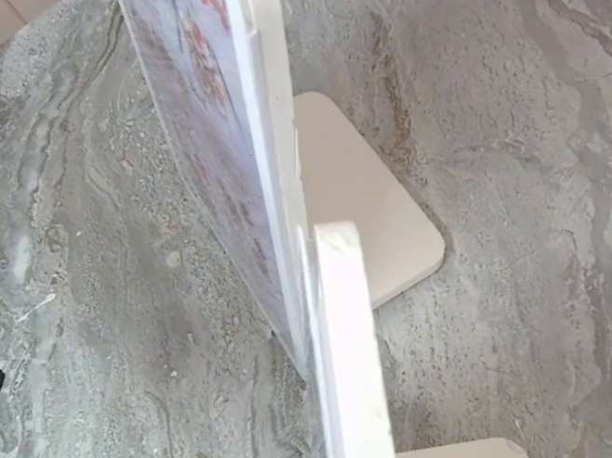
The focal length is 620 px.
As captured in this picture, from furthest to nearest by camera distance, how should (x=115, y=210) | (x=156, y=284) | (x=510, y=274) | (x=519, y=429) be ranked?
(x=115, y=210) > (x=156, y=284) > (x=510, y=274) > (x=519, y=429)

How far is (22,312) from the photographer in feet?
1.41

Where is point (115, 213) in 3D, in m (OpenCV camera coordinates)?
(-0.125, -0.006, 0.443)

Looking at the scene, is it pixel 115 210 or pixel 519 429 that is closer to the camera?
pixel 519 429

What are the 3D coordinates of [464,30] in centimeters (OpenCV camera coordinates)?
(10.5, -11.8, 41.5)

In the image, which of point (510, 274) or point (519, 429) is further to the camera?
point (510, 274)

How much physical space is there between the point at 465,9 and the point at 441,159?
108mm

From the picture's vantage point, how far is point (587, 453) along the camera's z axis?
0.901 feet

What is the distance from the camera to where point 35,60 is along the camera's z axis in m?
0.54

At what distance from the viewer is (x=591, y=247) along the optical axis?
0.32 meters

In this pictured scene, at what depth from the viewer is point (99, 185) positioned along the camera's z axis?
45.8 cm

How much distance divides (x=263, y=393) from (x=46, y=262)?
0.19 metres

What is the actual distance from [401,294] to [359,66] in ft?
0.52

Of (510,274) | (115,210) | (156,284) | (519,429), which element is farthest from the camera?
(115,210)

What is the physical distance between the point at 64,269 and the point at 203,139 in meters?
0.20

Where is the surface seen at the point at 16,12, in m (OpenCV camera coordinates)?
(-0.237, -0.163, 0.586)

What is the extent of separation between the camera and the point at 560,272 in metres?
0.32

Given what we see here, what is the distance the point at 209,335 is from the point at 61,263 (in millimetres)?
126

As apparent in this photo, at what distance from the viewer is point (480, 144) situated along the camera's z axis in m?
0.37

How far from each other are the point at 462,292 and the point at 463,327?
0.02m

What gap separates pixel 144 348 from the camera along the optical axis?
38.6cm

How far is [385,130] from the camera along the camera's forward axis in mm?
400
